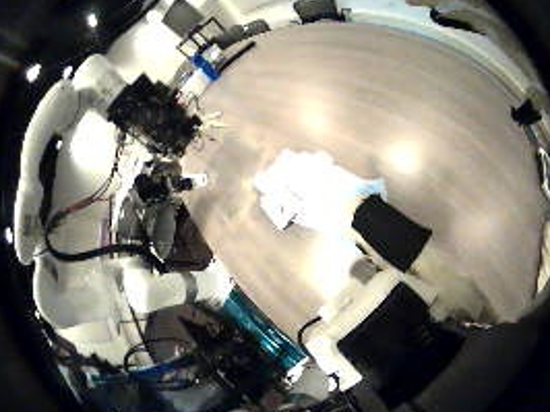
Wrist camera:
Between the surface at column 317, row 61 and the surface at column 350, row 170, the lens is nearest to the surface at column 350, row 170.
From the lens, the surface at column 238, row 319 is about forty-six centimetres away.
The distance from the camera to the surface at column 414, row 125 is twenty-five centimetres.
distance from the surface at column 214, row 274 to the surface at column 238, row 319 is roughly eighteen centimetres
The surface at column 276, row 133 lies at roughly forty-four centimetres from the camera.
